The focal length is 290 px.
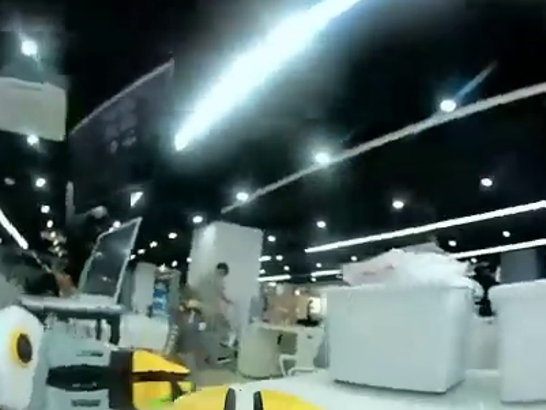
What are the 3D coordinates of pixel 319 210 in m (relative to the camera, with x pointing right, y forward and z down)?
(0.819, 5.063, 0.086)

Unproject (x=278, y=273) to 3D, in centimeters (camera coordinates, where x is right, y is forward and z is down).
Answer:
(12.0, 582.4, 139.9)

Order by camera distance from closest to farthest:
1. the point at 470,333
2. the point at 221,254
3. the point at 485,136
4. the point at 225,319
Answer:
the point at 470,333
the point at 485,136
the point at 225,319
the point at 221,254

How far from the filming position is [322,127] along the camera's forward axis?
3194 millimetres

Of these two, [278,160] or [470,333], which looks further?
[278,160]

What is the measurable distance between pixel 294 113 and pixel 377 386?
2.870 m

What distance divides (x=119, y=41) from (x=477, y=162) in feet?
13.671

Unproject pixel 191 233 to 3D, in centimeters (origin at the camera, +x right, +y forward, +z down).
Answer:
(-164.4, 562.5, 55.6)

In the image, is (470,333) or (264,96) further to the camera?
(264,96)

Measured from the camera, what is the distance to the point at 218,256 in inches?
209.87

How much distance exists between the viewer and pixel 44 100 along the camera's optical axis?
185.3 centimetres

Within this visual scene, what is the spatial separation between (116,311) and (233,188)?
4.075 m

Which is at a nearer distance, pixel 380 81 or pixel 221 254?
pixel 380 81

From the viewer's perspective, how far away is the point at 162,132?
0.743 meters

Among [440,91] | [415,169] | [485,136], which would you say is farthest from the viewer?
[415,169]

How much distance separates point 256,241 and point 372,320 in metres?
5.261

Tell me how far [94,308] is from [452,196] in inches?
186.11

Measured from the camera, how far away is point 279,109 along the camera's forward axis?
119.30 inches

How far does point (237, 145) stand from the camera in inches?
144.62

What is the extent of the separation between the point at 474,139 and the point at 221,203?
4180mm

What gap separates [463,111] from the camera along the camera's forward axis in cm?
219.4

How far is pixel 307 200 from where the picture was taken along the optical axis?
4866 mm

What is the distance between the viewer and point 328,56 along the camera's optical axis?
90.94 inches
